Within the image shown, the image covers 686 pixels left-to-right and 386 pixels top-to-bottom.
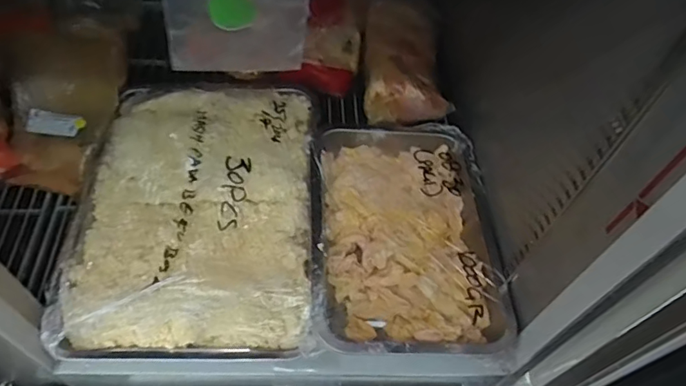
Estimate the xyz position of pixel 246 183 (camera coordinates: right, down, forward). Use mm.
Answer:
(-116, -12, 612)

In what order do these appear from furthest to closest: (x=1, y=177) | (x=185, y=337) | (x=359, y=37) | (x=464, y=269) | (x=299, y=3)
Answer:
(x=359, y=37), (x=1, y=177), (x=464, y=269), (x=185, y=337), (x=299, y=3)

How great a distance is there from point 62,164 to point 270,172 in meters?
0.274

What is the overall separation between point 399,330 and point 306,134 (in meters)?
0.277

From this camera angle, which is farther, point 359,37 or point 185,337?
point 359,37

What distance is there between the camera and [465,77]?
77.0 centimetres

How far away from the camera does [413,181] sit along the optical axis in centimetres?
65.5

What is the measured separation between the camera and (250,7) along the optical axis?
0.256 meters

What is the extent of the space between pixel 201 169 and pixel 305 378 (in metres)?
0.264

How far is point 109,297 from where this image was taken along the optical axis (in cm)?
53.5

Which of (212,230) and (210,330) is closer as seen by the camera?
(210,330)

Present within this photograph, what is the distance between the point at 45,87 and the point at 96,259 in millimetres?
252

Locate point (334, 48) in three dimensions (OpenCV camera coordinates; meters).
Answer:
(-0.012, -0.212, 0.748)

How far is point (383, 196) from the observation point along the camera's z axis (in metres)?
0.642

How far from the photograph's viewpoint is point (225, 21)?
0.261 metres

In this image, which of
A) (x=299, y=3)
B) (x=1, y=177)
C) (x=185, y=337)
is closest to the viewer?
(x=299, y=3)

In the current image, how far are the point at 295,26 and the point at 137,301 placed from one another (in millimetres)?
375

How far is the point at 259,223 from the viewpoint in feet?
1.973

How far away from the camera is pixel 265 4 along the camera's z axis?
0.836ft

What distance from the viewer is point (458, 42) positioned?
763mm

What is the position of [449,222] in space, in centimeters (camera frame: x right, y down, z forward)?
(13.1, 3.6, 64.5)

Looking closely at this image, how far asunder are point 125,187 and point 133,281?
118mm
